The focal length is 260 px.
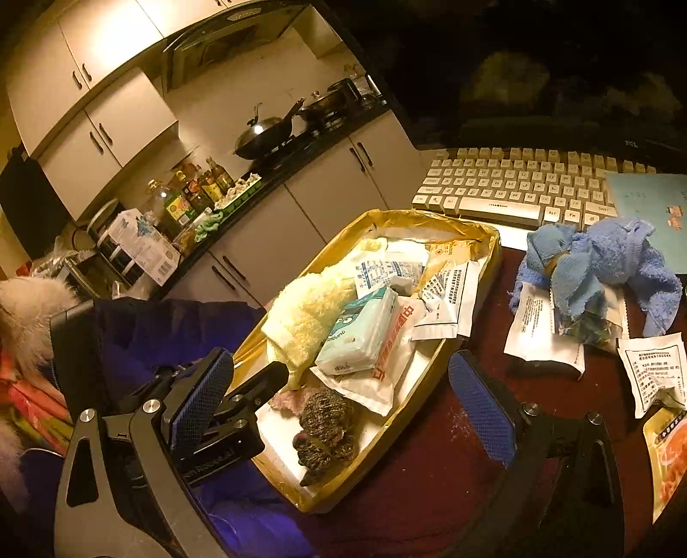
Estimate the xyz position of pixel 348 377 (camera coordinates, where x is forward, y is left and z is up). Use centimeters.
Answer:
(16.5, -0.5, -6.2)

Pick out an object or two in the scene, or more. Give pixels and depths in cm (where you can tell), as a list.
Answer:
- blue towel [602, 268]
- dark red tabletop [429, 471]: 12.9 cm
- keyboard [515, 184]: 22.1 cm

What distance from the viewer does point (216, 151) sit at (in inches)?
41.09

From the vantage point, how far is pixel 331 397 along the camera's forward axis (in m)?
0.161

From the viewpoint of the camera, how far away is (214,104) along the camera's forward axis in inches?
38.96

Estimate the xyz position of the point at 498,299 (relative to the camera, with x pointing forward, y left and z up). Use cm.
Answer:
(18.7, -12.7, -1.4)

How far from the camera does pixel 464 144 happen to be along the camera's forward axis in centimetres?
29.3

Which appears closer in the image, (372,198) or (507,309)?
(507,309)

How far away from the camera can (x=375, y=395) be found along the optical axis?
0.156 m

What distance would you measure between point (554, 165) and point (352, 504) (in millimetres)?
360

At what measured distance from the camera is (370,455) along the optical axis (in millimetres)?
136

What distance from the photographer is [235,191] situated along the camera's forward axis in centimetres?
88.8

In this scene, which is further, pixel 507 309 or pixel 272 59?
pixel 272 59

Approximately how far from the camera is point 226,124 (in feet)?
3.414

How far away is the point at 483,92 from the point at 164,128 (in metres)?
1.084

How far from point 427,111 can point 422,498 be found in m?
0.405

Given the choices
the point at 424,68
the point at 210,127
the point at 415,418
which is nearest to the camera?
the point at 415,418

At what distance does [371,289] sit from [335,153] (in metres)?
0.924
